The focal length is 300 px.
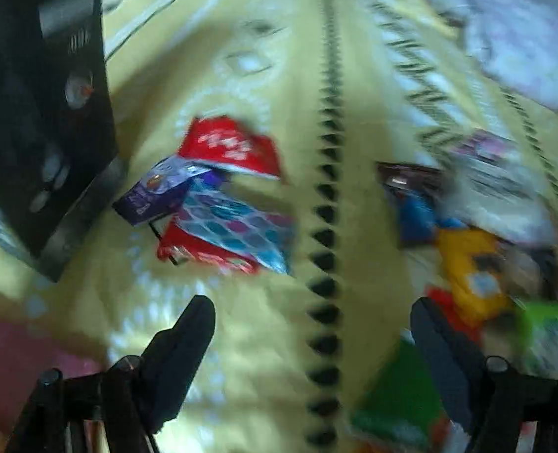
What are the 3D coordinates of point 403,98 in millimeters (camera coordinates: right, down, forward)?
(150, -159, 330)

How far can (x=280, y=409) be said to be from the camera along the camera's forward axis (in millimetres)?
152

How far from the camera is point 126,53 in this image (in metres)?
0.299

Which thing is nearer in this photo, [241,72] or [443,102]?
[241,72]

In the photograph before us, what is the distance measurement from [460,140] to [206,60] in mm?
310

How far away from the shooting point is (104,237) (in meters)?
0.187

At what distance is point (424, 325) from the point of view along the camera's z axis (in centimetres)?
9.1

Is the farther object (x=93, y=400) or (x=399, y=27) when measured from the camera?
(x=399, y=27)

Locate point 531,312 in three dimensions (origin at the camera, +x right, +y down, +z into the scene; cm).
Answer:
(17.2, 6.0, 15.1)

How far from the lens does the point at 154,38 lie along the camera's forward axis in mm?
321

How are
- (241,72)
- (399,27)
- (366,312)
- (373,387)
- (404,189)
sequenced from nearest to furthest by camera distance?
(373,387) → (366,312) → (404,189) → (241,72) → (399,27)

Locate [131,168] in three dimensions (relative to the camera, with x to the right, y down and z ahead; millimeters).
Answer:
(-117, -45, 218)

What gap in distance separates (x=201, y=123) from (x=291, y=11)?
1.093 ft

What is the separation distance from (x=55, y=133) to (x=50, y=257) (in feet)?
0.258

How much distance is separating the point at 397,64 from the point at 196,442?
483 millimetres

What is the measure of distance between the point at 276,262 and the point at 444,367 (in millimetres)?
127

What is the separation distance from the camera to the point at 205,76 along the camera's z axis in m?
0.287

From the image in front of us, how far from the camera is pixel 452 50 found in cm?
46.9

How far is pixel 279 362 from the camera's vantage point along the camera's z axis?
0.549 ft

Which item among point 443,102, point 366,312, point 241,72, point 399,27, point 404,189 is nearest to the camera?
point 366,312

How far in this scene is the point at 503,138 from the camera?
33.0cm

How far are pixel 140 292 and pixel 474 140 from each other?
0.377 meters

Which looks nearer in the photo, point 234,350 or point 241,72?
point 234,350
